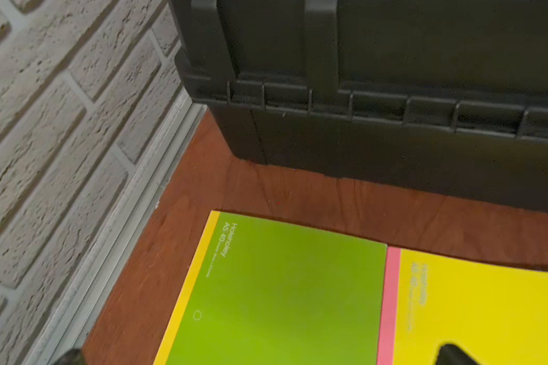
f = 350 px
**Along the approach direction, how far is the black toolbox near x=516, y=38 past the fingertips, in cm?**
11 cm

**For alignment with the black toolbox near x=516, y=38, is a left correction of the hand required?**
no

